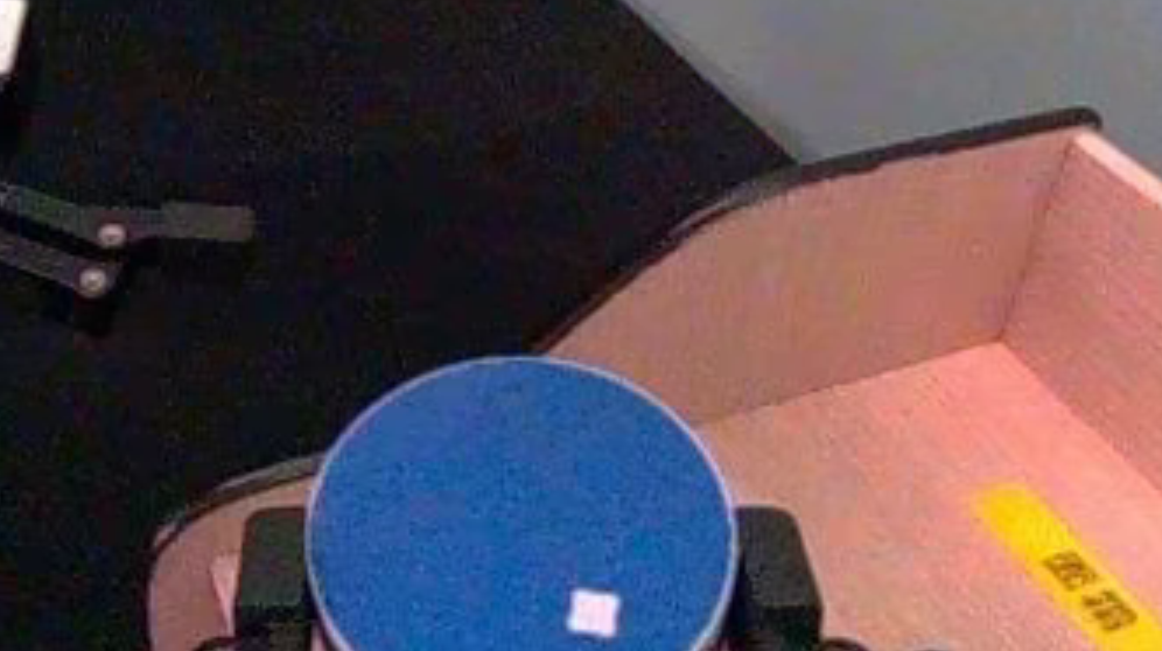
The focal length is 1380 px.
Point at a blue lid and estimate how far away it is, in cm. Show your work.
Location: (523, 530)
Endpoints: (309, 540), (733, 540)
Span in the image = 733 − 309 = 424 px
True span ≈ 4.6 cm
Distance from the camera = focal length × true span / span in the image = 1380 × 4.6 / 424 = 15.0 cm
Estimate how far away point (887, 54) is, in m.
0.453
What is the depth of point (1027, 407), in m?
0.277
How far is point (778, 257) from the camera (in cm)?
25.1
